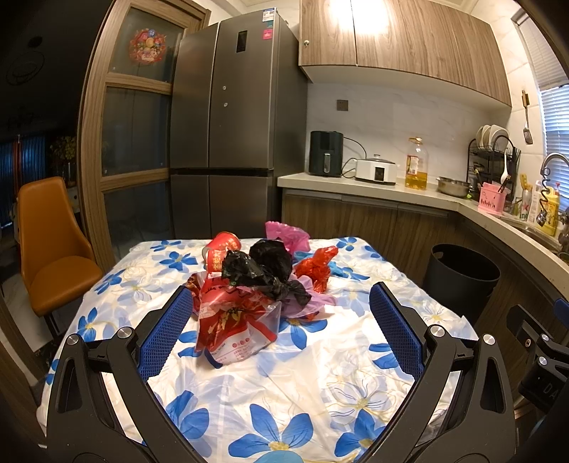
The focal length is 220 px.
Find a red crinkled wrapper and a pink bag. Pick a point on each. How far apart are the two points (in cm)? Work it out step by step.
Red crinkled wrapper: pixel (316, 267), depth: about 39.6 cm
Pink bag: pixel (286, 233), depth: about 54.0 cm
Gap across the image: about 7.9 cm
Depth gap = 54.0 - 39.6 = 14.4 cm
Total distance = sqrt(gap across the image^2 + depth gap^2) = sqrt(7.9^2 + 14.4^2) = 16.4 cm
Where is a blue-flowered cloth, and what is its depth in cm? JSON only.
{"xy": [248, 384], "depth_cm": 21.3}
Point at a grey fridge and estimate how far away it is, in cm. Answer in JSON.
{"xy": [227, 124], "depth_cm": 101.0}
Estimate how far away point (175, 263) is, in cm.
49.2
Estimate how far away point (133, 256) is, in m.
0.513
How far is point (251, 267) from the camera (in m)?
0.259
